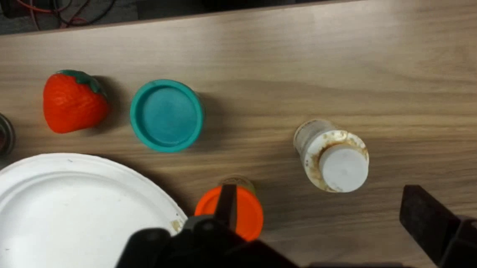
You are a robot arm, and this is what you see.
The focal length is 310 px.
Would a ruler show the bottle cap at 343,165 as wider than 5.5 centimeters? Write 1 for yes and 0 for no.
0
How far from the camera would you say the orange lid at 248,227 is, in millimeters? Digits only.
232
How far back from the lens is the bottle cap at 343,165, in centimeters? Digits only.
17.8
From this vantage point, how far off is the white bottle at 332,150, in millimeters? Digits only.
179
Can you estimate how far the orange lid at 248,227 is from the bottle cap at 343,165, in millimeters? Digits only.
93
